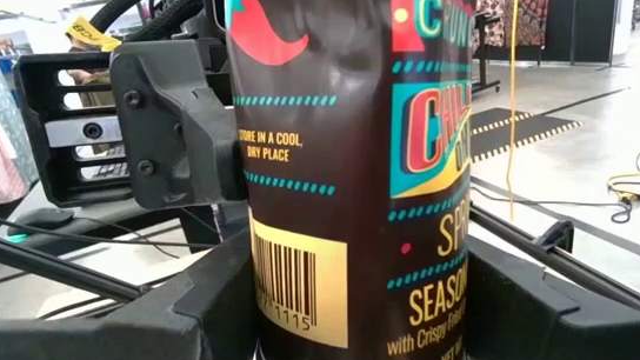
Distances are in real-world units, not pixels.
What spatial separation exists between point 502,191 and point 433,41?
2.59 metres

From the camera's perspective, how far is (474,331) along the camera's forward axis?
0.278 ft

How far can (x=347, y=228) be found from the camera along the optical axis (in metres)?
0.07

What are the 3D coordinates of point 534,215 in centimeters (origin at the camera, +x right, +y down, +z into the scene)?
(117.7, 19.7, 209.5)

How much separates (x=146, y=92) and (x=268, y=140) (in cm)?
8.2

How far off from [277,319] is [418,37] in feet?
0.21

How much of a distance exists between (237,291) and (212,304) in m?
0.01

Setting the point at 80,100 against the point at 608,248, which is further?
the point at 608,248

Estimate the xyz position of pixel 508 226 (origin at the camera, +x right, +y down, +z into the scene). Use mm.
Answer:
(291, 72, 591)

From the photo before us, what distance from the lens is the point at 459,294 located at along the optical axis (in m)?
0.08

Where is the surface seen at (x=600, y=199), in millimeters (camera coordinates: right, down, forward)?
(1557, 108, 2115)

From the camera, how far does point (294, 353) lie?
0.261ft

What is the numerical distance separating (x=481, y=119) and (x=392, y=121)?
397.7 centimetres

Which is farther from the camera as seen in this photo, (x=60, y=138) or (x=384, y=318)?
(x=60, y=138)

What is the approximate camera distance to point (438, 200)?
0.07 metres

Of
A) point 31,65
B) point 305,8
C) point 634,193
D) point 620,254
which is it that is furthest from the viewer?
point 634,193

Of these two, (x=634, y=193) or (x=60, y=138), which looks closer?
(x=60, y=138)

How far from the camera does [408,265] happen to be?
74 mm

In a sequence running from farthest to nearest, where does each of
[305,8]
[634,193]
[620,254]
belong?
[634,193] → [620,254] → [305,8]

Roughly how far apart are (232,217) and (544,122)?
3.54 meters

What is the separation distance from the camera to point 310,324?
3.04 inches

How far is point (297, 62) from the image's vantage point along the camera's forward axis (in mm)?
71

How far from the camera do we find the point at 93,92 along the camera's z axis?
5.77 inches
